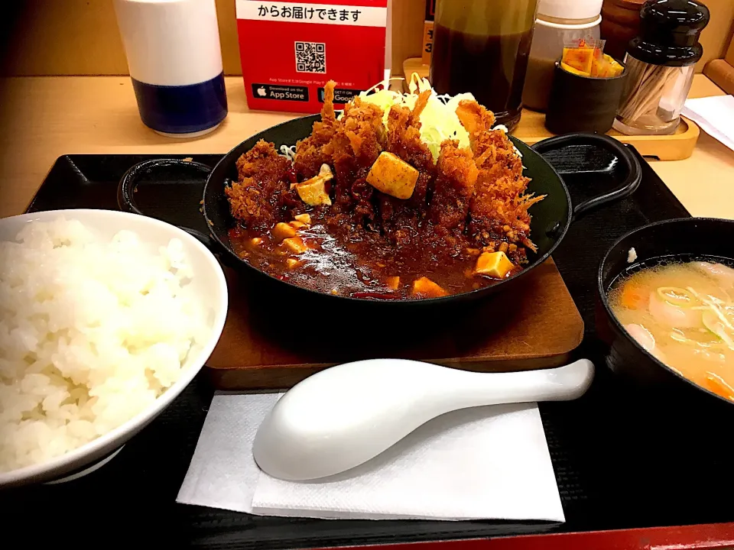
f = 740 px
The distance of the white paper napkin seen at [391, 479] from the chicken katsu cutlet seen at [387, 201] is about 151 mm.
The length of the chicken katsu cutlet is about 163 mm.
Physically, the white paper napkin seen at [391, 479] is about 149 mm in length.
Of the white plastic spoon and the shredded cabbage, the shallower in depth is the white plastic spoon.
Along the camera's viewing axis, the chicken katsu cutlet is 388 mm out.
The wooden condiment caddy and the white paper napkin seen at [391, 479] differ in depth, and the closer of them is the white paper napkin.
